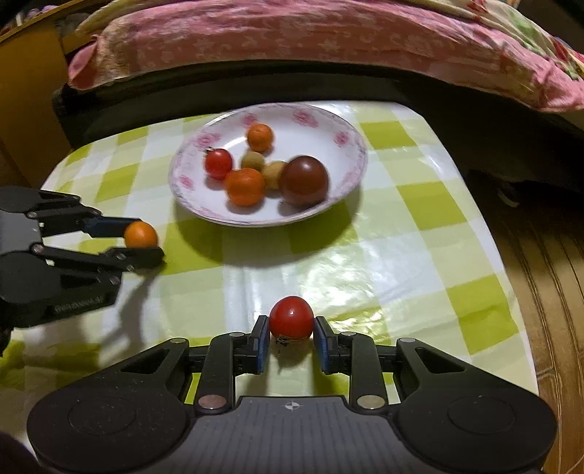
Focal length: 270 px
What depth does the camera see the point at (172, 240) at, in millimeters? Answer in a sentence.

The range from the camera to the point at (172, 240) is 229 mm.

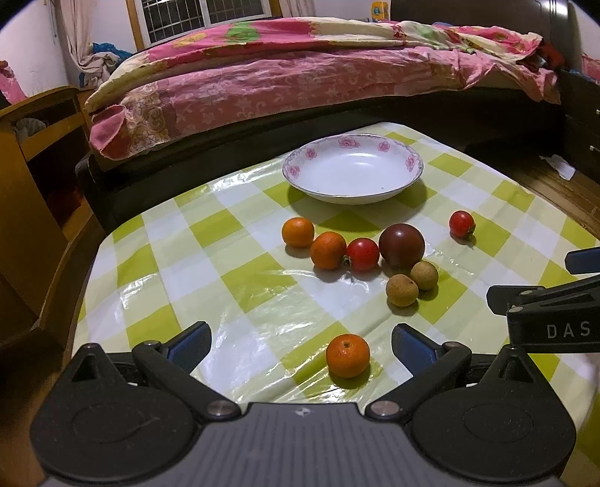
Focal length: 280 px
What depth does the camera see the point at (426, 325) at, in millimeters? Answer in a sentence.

The range from the camera to the point at (426, 325) is 206 mm.

